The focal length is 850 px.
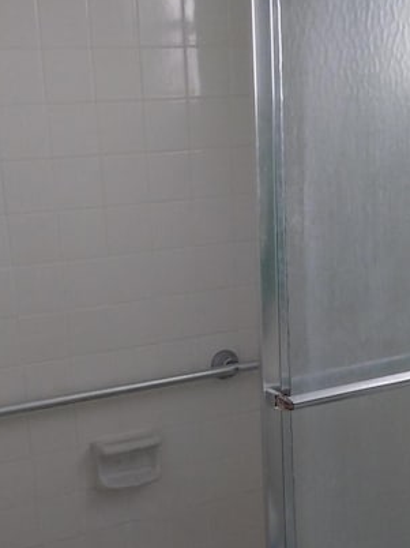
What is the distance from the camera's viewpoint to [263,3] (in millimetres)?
1281

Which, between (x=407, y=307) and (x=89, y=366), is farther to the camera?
(x=89, y=366)

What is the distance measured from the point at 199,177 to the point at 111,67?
1.18 feet

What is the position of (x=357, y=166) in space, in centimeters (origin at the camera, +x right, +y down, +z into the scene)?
(25, -17, 141)

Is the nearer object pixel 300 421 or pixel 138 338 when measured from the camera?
pixel 300 421

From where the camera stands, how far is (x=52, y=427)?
2171 millimetres

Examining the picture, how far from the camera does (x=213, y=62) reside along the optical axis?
2.28 m

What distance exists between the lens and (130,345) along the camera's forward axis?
7.35 ft

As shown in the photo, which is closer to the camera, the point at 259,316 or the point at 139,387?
the point at 259,316

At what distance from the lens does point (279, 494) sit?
1.41 meters

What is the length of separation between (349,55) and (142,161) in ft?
3.02

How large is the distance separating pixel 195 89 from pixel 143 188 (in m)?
0.29

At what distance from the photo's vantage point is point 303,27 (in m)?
1.33

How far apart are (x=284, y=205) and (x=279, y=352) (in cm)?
23

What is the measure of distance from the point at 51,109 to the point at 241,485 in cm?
117

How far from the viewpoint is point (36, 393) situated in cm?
214

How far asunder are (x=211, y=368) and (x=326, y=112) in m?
1.12

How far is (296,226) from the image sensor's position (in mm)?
1369

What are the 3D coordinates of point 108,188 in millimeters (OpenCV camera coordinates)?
(-242, -209, 2175)

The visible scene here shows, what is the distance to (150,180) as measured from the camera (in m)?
2.23

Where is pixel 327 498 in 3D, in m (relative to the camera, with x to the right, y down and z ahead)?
(0.22, 0.40, 1.48)
